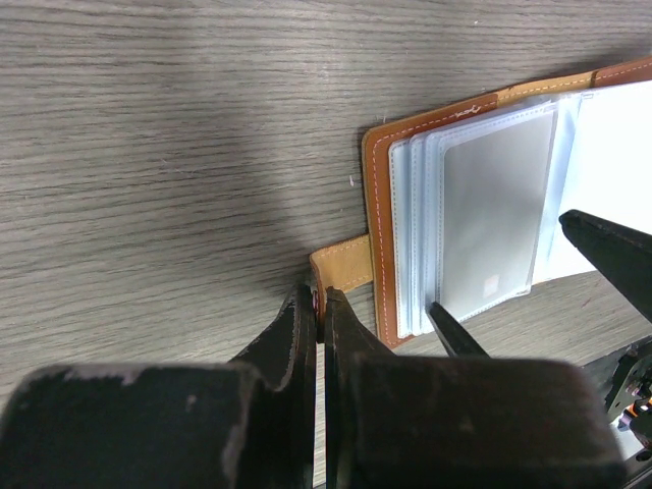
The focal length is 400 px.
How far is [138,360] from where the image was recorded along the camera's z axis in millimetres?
134

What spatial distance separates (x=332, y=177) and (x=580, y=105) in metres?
0.105

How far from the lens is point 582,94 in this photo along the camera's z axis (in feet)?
0.505

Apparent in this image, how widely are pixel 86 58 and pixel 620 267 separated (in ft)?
0.622

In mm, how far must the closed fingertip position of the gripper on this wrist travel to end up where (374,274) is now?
26

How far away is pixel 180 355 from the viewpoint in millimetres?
141

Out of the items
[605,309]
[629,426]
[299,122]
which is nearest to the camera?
[299,122]

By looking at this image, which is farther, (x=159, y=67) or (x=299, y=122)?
(x=299, y=122)

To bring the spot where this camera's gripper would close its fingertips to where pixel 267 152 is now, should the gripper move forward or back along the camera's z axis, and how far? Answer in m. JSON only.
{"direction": "back", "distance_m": 0.028}

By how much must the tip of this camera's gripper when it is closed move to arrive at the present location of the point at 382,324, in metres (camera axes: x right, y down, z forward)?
(0.028, 0.016, 0.026)

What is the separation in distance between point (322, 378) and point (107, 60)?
0.143 meters

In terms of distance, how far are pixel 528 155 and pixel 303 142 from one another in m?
0.092

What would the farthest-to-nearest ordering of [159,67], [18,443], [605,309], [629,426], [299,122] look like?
[629,426] > [605,309] > [299,122] > [159,67] > [18,443]

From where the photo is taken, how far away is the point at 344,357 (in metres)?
0.081

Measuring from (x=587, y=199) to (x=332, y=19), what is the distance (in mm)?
143

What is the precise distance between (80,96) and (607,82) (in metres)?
0.195

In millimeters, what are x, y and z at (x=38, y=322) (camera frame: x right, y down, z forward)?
(-83, 22, 114)

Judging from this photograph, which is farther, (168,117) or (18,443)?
(168,117)

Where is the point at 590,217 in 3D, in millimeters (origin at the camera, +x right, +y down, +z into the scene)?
(104, -12, 157)

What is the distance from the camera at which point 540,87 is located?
0.155 meters

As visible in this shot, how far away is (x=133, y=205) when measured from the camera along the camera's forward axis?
111mm

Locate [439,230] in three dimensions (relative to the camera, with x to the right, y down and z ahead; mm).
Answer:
(43, -6, 154)

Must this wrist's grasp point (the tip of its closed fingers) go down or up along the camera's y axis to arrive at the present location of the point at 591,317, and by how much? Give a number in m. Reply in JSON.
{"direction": "down", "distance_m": 0.031}

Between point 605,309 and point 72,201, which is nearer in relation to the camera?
point 72,201

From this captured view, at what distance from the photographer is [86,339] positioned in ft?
0.403

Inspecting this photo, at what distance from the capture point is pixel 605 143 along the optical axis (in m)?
0.170

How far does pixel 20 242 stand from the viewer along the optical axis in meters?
0.103
